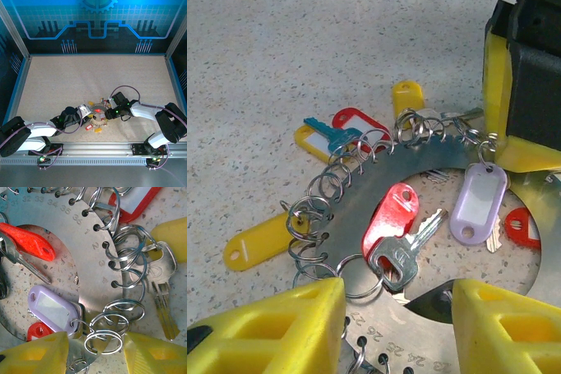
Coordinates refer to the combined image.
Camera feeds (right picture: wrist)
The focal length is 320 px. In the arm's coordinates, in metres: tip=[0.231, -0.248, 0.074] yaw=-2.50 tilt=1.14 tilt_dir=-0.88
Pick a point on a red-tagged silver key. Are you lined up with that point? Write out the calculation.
Red-tagged silver key: pixel (405, 255)
Where the gripper would land, going straight down: (409, 337)
Error right in the image ≈ -0.001 m
Error up in the image ≈ 0.037 m
Image right, in the arm's axes = (cos(yaw), sin(yaw)) = (cos(-2.50), sin(-2.50)) = (-0.801, -0.598)
Image up, in the arm's axes = (-sin(yaw), cos(yaw)) = (0.598, -0.801)
Move = error right * image right + error up * image up = -0.001 * (-0.801, -0.598) + 0.037 * (0.598, -0.801) = (0.023, -0.029) m
New position = tip + move = (0.231, -0.248) + (0.023, -0.029) = (0.254, -0.277) m
Distance to move = sqrt(0.023^2 + (-0.029)^2) = 0.037 m
Lined up (within 0.02 m)? 0.037 >= 0.02, so no
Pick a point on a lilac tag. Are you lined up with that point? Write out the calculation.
Lilac tag: pixel (479, 202)
Where the gripper would land, going straight down: (409, 337)
Error right in the image ≈ 0.039 m
Error up in the image ≈ 0.066 m
Image right, in the arm's axes = (cos(yaw), sin(yaw)) = (cos(-2.50), sin(-2.50)) = (-0.801, -0.598)
Image up, in the arm's axes = (-sin(yaw), cos(yaw)) = (0.598, -0.801)
Move = error right * image right + error up * image up = 0.039 * (-0.801, -0.598) + 0.066 * (0.598, -0.801) = (0.008, -0.076) m
New position = tip + move = (0.231, -0.248) + (0.008, -0.076) = (0.239, -0.324) m
Distance to move = sqrt(0.008^2 + (-0.076)^2) = 0.076 m
Lined up (within 0.02 m)? 0.076 >= 0.02, so no
